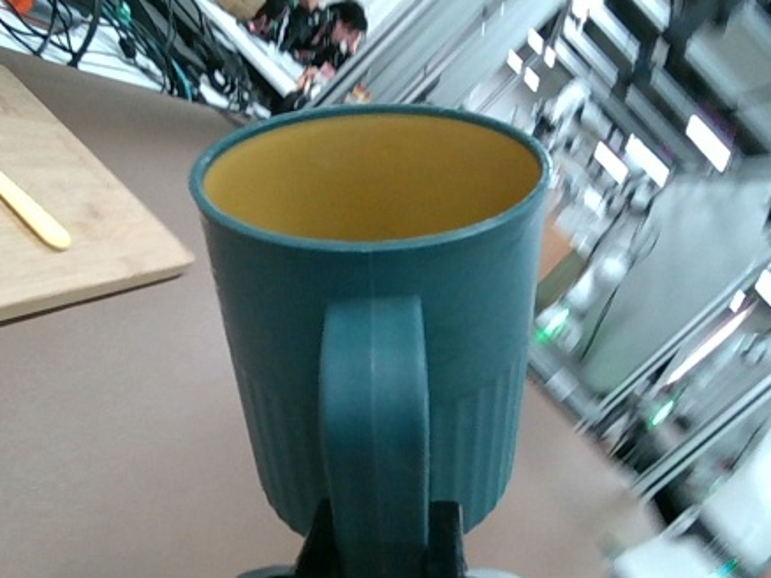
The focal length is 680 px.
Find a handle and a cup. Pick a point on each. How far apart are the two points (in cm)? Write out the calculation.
Handle: at (375, 370), depth ≈ 10.9 cm
Cup: at (372, 414), depth ≈ 10.7 cm
Offset in the image plane ≈ 0.7 cm
Depth offset = 10.9 − 10.7 = 0.2 cm
Total distance = √(offset in the image plane² + depth offset²) = √(0.7² + 0.2²) = 0.7 cm
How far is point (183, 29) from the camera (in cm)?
121.5
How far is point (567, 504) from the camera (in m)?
1.015
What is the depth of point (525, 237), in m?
0.128
